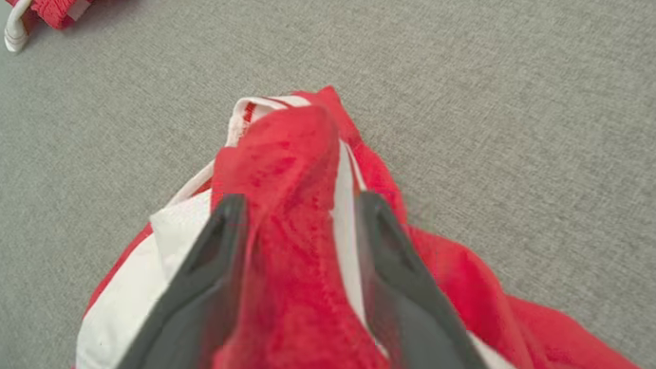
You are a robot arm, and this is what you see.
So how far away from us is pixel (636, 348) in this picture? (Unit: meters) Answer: Around 0.143 m
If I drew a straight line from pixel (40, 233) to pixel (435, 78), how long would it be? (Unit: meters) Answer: Around 0.232 m
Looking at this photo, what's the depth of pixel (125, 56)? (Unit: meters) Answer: Around 0.294 m
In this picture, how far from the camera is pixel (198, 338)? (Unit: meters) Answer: Around 0.075 m
